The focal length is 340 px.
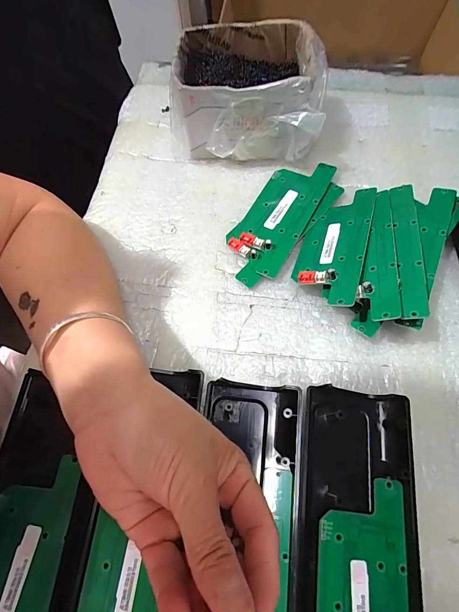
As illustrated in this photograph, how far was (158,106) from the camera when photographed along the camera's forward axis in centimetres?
39.1

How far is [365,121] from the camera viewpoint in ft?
1.22

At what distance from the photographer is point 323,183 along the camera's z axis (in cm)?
32.8

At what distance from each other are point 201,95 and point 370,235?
188mm

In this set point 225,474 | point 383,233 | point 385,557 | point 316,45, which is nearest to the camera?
point 225,474

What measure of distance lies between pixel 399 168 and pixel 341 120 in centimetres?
9.3

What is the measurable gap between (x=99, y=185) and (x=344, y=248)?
0.835ft

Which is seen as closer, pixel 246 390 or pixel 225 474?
pixel 225 474

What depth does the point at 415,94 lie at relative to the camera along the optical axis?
1.285ft

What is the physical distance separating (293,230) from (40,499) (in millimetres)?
282

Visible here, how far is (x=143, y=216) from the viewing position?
330mm

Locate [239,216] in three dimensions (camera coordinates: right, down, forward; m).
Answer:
(0.009, -0.086, 0.327)

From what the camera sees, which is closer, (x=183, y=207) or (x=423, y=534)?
(x=423, y=534)

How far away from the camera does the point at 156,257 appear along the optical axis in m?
0.31

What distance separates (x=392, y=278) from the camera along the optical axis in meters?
0.25

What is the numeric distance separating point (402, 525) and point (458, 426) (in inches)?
3.24

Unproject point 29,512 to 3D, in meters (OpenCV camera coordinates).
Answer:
(-0.132, 0.137, 0.224)

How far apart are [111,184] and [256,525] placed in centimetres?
32.7

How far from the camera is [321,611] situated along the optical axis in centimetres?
19.6

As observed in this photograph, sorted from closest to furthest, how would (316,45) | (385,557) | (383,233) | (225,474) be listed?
(225,474)
(385,557)
(383,233)
(316,45)

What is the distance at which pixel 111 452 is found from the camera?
166 millimetres

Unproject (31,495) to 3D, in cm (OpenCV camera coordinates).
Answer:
(-13.3, 12.7, 22.8)

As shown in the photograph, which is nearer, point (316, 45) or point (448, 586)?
point (448, 586)
